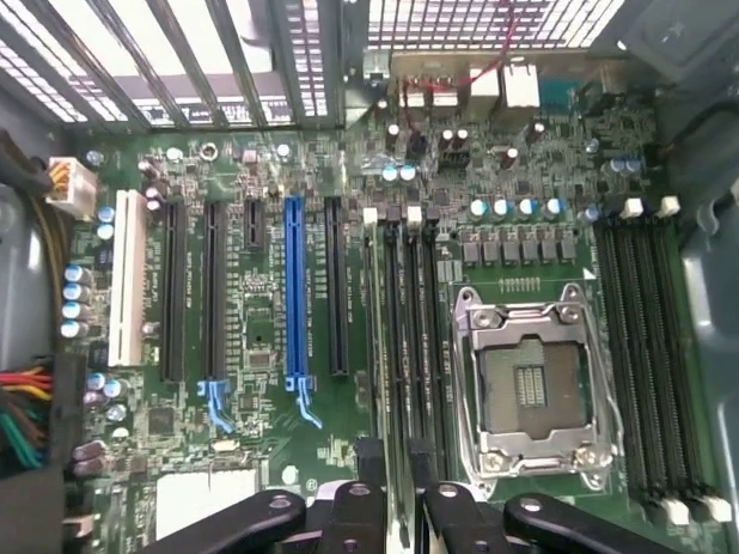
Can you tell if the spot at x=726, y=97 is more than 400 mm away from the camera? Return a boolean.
false
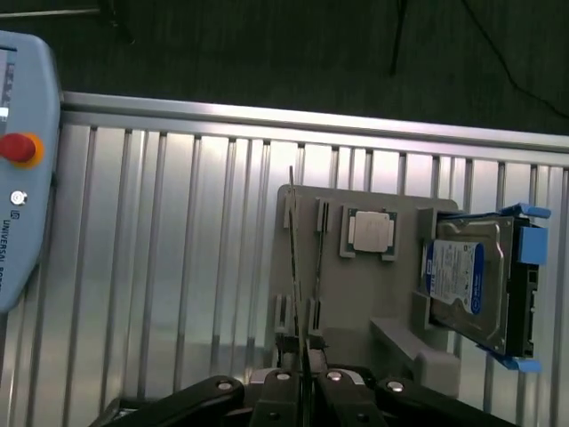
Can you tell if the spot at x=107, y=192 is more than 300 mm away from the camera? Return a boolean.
true
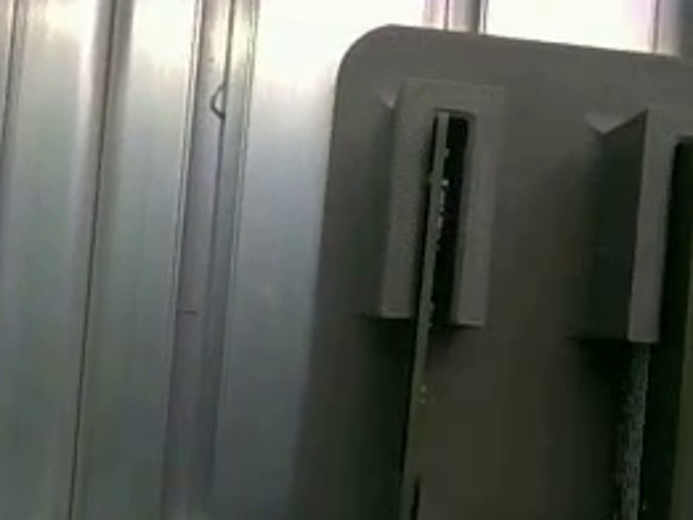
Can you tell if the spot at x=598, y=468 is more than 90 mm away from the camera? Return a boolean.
true
